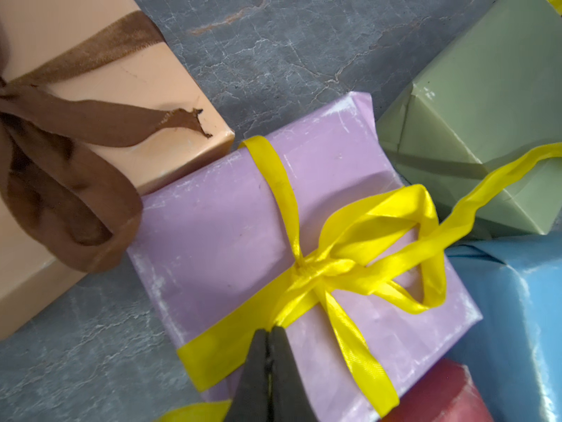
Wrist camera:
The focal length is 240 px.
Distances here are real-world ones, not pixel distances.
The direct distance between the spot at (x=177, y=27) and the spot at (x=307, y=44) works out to 4.6 inches.
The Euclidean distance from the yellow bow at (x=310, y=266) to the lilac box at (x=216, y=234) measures 1.7 inches.
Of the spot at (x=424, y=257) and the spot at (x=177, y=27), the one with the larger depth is the spot at (x=177, y=27).
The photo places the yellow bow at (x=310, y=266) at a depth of 4.2 inches.
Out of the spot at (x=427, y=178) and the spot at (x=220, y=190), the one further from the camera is the spot at (x=427, y=178).
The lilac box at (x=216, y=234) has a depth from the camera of 4.0 inches.
